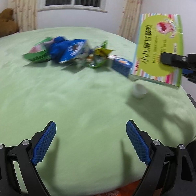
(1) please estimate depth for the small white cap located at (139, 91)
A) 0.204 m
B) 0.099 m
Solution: A
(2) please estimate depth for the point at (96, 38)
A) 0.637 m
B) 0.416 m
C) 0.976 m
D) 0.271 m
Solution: A
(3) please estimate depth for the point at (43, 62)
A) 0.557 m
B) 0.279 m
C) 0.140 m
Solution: B
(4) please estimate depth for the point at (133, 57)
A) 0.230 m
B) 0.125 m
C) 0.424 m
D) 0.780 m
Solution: C
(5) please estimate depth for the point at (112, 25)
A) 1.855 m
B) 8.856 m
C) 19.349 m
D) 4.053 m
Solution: A
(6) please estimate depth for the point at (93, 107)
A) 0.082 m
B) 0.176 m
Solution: B
